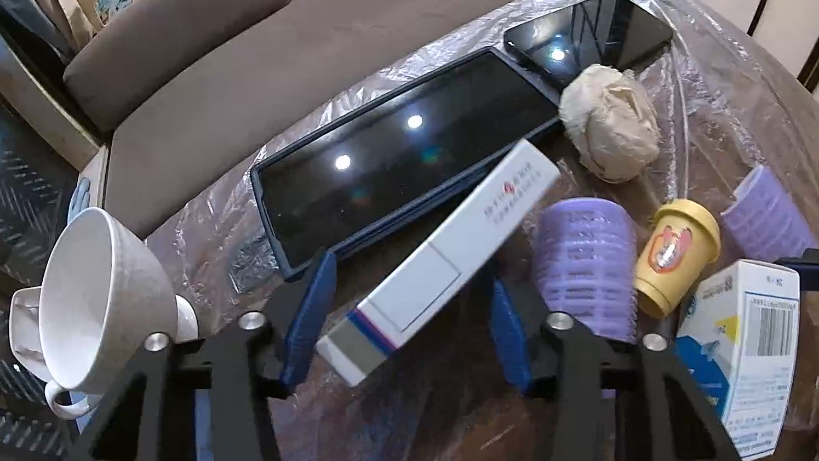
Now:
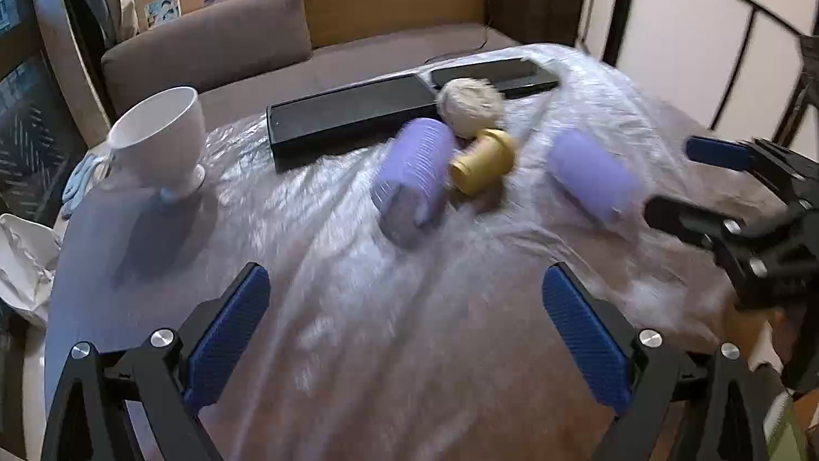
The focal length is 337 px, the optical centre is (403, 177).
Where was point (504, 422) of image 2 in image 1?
out of view
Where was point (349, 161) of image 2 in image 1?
[404, 273]
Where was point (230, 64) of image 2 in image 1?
[201, 33]
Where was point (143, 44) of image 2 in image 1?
[101, 47]
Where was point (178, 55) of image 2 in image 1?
[141, 43]
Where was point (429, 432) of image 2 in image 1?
out of view
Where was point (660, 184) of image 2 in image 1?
[801, 210]
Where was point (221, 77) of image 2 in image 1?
[193, 50]
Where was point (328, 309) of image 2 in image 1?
out of view
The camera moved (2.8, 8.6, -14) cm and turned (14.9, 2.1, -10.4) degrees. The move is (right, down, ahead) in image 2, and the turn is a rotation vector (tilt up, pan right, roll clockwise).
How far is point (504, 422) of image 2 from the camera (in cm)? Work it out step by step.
Match in image 1: out of view, so can't triangulate
Depth ≈ 12.1 cm
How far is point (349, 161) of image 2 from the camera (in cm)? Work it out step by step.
Match in image 1: (404, 273)
Lens distortion: small
With the camera's turn undone = (404, 273) rotated by (-14.9, -2.1, 10.4) degrees = (363, 375)
Shift in y = 375 - 161 = 214 px
Pixels from centre = 375 - 177 = 198 px
Depth = (focal length * move down - pixels from centre * move ahead) / shift = (337 * 8.6 - 198 * (-14)) / 214 = (2898.2 - (-2772)) / 214 = 5670.2 / 214 = 26.5 cm
